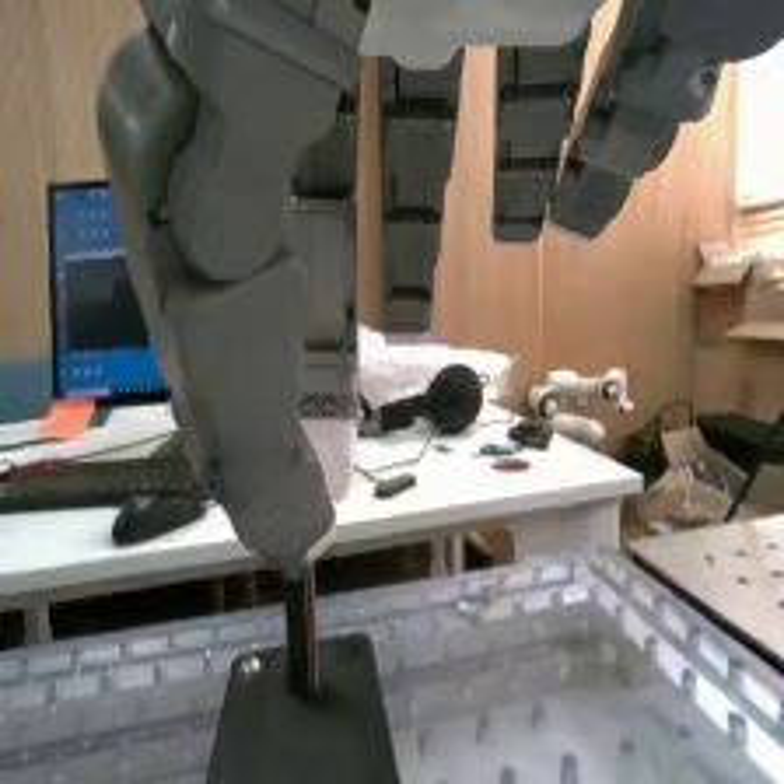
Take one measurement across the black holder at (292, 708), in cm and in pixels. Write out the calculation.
Physical size: about 7.0 cm
Edge pixels: (222, 708), (383, 708)
Apparent size = 383 - 222 = 161 px
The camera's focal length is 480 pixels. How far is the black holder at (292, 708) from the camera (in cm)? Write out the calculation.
Distance from the camera = focal length * physical size / apparent size = 480 * 7.0 / 161 = 20.9 cm
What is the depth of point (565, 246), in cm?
266.2
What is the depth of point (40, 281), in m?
2.41
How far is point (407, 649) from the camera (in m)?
0.25
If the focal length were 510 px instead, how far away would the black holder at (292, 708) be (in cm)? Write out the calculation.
Distance from the camera = focal length * physical size / apparent size = 510 * 7.0 / 161 = 22.2 cm
